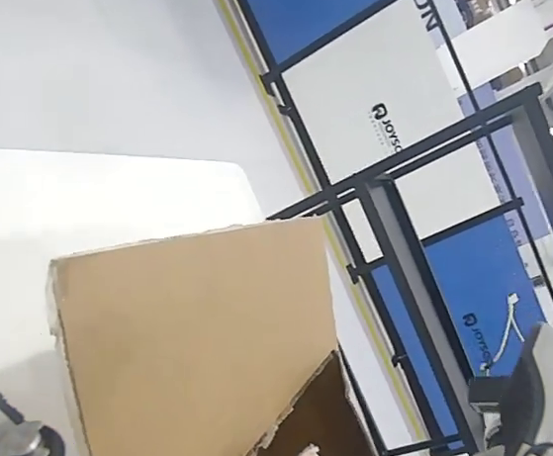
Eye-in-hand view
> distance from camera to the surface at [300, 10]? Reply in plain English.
Close to 3.18 m.
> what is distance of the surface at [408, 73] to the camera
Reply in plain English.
It's 2.99 m away.
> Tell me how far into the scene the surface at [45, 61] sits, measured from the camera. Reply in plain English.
1.53 m, roughly.
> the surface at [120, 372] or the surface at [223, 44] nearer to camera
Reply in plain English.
Should be the surface at [120, 372].
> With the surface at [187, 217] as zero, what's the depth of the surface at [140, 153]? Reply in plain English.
The surface at [140, 153] sits 1.16 m further back.
